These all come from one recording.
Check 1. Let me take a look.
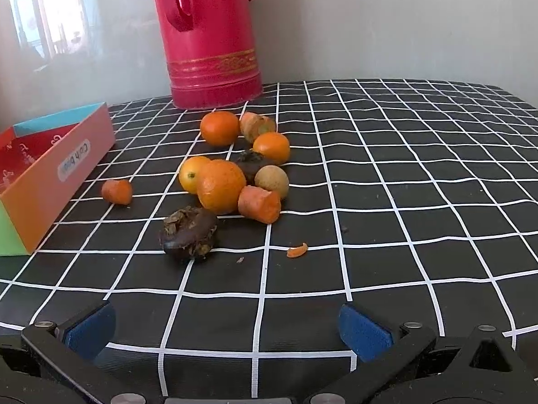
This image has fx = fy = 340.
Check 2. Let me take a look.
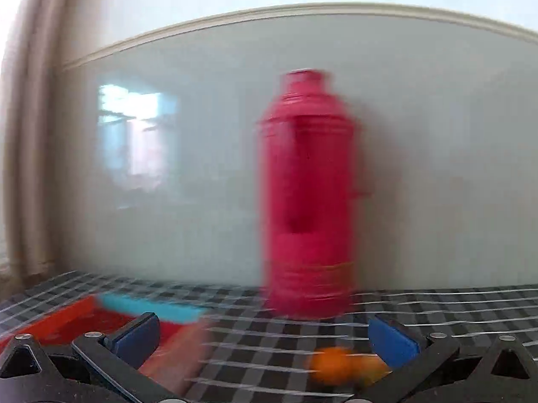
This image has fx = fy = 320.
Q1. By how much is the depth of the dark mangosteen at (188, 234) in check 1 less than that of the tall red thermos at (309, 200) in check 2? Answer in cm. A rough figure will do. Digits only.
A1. 20

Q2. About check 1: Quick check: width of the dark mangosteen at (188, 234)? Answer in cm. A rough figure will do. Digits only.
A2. 3

